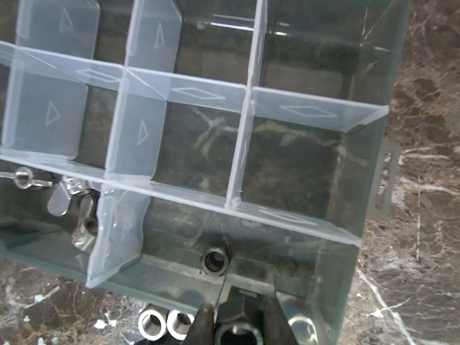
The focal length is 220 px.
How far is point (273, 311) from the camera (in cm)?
8.4
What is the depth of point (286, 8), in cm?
14.7
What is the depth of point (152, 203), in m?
0.186
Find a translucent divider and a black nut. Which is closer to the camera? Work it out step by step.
Translucent divider: pixel (58, 16), depth ≈ 15.4 cm
Black nut: pixel (238, 340), depth ≈ 8.7 cm
Depths: 8.7 < 15.4
Closer: black nut
